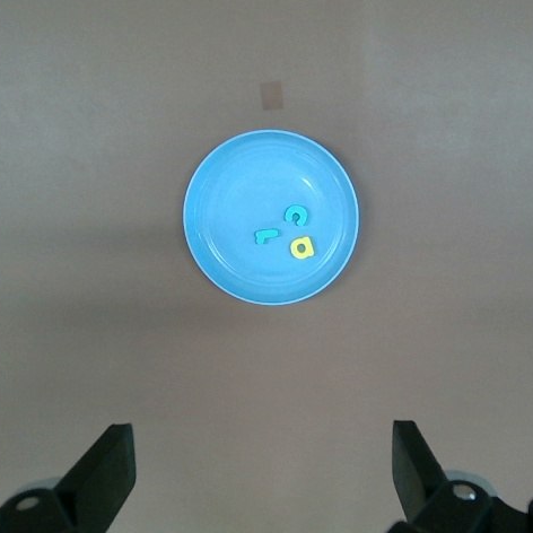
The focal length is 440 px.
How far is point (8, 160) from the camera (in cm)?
50.4
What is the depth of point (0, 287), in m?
0.540
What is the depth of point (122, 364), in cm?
56.0
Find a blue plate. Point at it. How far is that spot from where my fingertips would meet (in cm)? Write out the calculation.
Where the fingertips would meet: at (266, 432), depth ≈ 16.4 cm
Blue plate: at (228, 207), depth ≈ 50.4 cm
Forward = object depth - fingertip depth = 50.4 - 16.4 = 34.0 cm
Right of the fingertips ≈ -6.4 cm
Down from the fingertips ≈ -13.1 cm
Straight-line distance = √(forward² + right² + down²) = √(34.0² + (-6.4)² + (-13.1)²) = 37.0 cm
